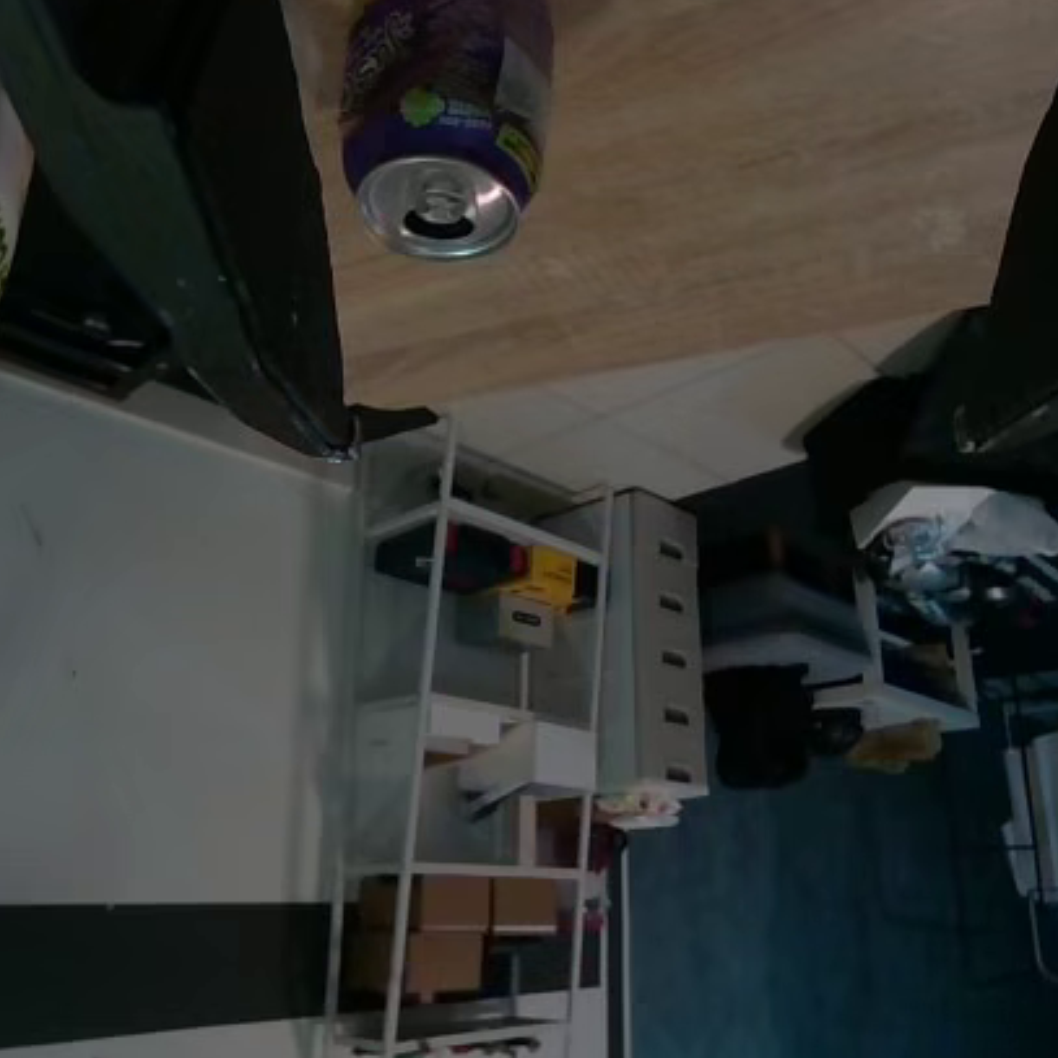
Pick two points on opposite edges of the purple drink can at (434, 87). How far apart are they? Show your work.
Physical size ≈ 6.3 cm
Edges: (343, 81), (548, 95)
Apparent size = sqrt((548 - 343)^2 + (95 - 81)^2) = 205 px
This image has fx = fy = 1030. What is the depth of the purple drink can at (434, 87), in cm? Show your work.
Distance = focal length * physical size / apparent size = 1030 * 6.3 / 205 = 31.7 cm
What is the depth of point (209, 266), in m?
0.073
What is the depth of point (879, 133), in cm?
45.3
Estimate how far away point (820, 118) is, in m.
0.443
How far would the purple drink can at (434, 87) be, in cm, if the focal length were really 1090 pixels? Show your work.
Distance = focal length * physical size / apparent size = 1090 * 6.3 / 205 = 33.5 cm
